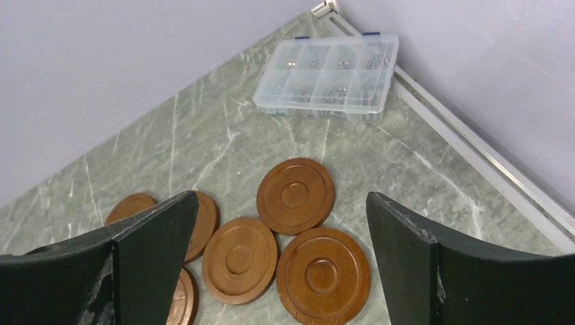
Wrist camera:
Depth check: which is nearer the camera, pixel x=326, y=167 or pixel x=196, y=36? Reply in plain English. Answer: Of pixel x=326, y=167 and pixel x=196, y=36, nearest the camera position is pixel x=326, y=167.
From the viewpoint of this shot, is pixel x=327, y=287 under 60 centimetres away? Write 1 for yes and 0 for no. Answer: 1
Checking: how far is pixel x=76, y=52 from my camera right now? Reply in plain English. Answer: The distance from the camera to pixel x=76, y=52 comes out to 49.3 centimetres.
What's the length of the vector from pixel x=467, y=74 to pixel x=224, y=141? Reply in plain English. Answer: The distance separating pixel x=467, y=74 and pixel x=224, y=141 is roughly 36.8 centimetres.
